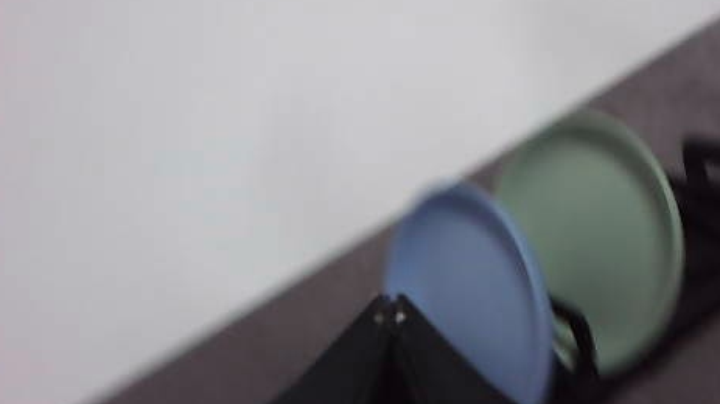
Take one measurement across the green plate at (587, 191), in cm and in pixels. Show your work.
True size ~ 18.2 cm
Edge pixels: (548, 127), (662, 332)
Apparent size = sqrt((662 - 548)**2 + (332 - 127)**2) = 235 px
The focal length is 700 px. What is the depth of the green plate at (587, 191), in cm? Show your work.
Distance = focal length * true size / apparent size = 700 * 18.2 / 235 = 54.2 cm
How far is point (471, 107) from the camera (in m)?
0.921
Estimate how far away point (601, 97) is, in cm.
99.4
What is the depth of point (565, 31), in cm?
97.1
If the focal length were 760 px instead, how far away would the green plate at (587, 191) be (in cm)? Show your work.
Distance = focal length * true size / apparent size = 760 * 18.2 / 235 = 58.9 cm
